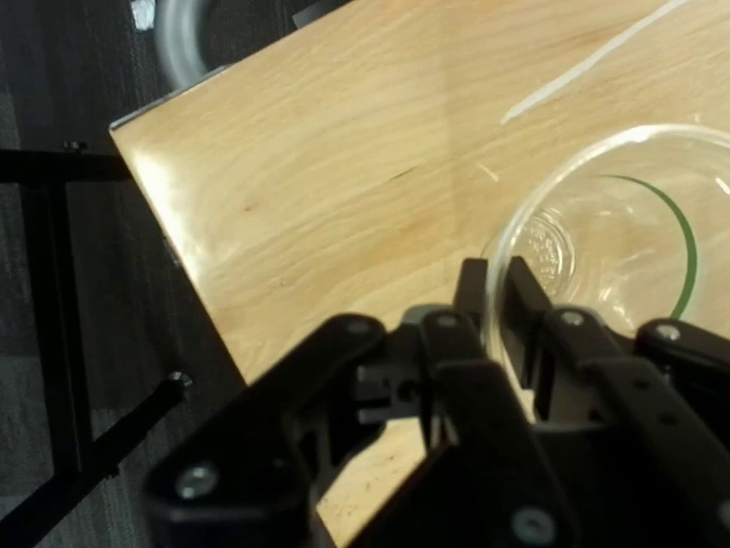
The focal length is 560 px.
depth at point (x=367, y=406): 11.6 cm.
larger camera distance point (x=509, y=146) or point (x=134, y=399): Point (x=134, y=399).
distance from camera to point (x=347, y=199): 25.6 cm.
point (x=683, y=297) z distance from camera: 24.5 cm.
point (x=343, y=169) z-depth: 25.4 cm.
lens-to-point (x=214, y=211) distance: 26.4 cm.
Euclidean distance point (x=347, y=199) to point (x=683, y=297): 16.0 cm.
